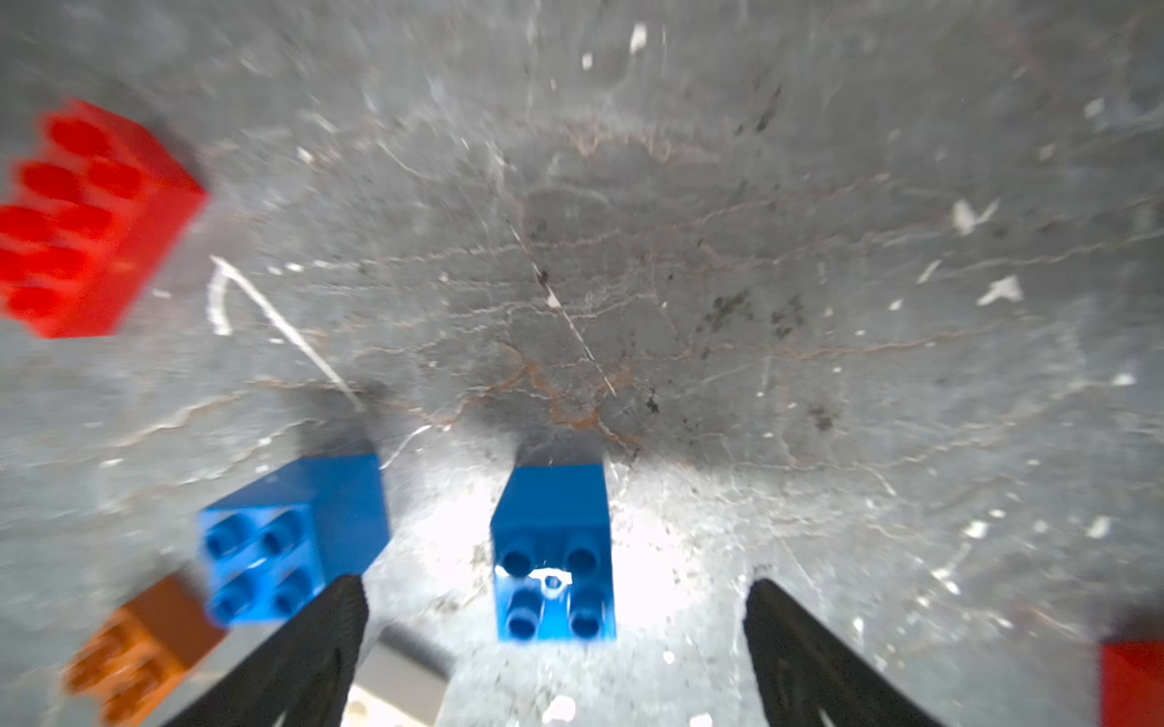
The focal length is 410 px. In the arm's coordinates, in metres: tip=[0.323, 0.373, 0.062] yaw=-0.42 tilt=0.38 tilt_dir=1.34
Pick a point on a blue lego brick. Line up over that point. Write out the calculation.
Blue lego brick: at (296, 531)
Spot straight below the gripper: (566, 577)
Error right in the image ≈ -0.072 m
Error up in the image ≈ 0.007 m
Image right, in the arm's axes = (cos(yaw), sin(yaw)) = (cos(-0.42), sin(-0.42)) = (0.913, -0.408)
Image up, in the arm's axes = (-sin(yaw), cos(yaw)) = (0.408, 0.913)
Move = error right × image right + error up × image up = -0.072 × (0.913, -0.408) + 0.007 × (0.408, 0.913) = (-0.063, 0.036) m
New position = tip + move = (0.323, 0.373) + (-0.063, 0.036) = (0.260, 0.409) m
Length of the move = √((-0.063)² + 0.036²) = 0.073 m
Lined up before moving (within 0.02 m)? 0.073 ≥ 0.02, so no
